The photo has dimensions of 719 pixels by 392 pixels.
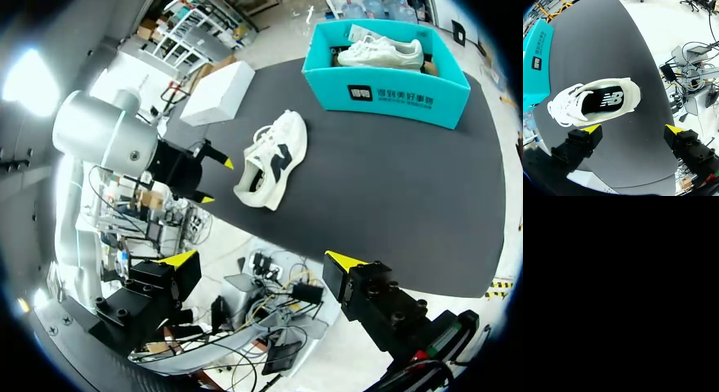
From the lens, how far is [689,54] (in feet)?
1.841

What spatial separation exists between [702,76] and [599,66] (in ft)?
3.036

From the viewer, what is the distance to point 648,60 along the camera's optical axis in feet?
0.743

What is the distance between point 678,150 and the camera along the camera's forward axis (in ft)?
0.198

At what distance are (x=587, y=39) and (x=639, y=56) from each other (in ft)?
0.656

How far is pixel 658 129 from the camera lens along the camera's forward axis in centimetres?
23.6

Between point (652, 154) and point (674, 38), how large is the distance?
1422mm

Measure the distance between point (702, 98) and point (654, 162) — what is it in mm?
818

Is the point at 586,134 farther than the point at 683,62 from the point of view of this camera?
No

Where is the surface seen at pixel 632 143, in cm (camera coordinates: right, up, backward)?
(3.4, -14.5, -24.8)

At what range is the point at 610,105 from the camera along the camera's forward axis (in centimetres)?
19.8

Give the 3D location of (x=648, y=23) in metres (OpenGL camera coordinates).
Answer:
(0.388, 1.165, -0.909)

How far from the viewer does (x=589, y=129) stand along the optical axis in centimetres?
8.8

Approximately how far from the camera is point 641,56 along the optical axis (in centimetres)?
22.8

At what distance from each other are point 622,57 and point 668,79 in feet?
2.557

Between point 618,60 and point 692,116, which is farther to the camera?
point 692,116

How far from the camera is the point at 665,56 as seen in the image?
814 millimetres

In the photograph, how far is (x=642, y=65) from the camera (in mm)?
229

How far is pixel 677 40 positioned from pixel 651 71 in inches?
49.39

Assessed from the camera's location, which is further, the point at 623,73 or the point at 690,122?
the point at 690,122

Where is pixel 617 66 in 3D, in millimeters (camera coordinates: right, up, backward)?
(-13, 90, -237)

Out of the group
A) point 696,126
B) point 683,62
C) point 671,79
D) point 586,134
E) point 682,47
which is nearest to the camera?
point 586,134

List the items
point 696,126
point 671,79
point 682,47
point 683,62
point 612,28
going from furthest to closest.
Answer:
point 696,126, point 671,79, point 683,62, point 682,47, point 612,28
